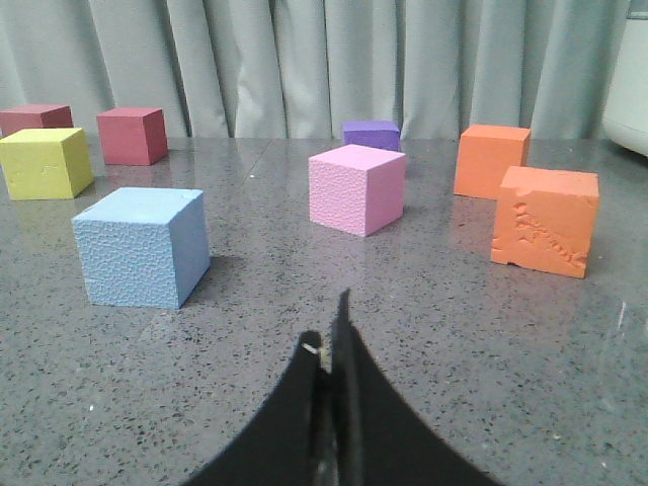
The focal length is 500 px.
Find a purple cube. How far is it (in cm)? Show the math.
Pixel: (379, 134)
Edge pixels: (343, 135), (399, 135)
Apparent size = 399 - 343 = 56 px
Real size ≈ 6.0 cm
Distance from the camera = focal length × real size / apparent size = 500 × 6.0 / 56 = 53.6 cm
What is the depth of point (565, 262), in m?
0.349
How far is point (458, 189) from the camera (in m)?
0.514
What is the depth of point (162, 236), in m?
0.299
